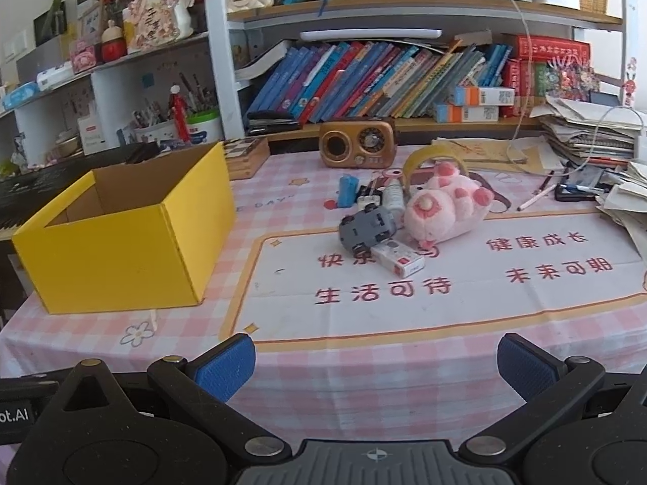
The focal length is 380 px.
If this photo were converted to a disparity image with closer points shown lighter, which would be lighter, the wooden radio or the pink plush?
the pink plush
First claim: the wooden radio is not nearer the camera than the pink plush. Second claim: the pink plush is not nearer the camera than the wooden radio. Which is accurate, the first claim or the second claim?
the first claim
